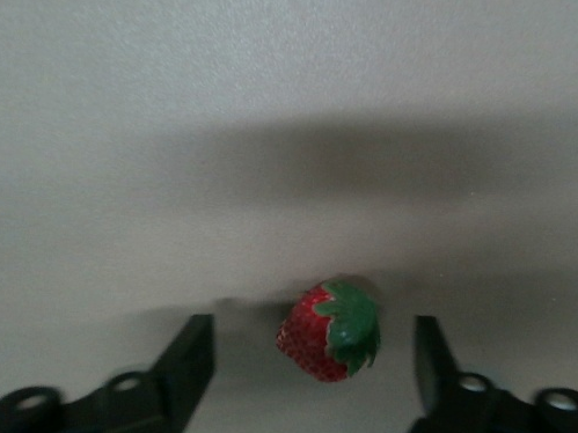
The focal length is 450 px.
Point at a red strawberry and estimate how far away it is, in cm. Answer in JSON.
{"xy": [329, 334], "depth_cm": 14.8}
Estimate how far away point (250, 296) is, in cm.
16.5
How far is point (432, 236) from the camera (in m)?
0.161
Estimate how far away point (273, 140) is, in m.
0.154
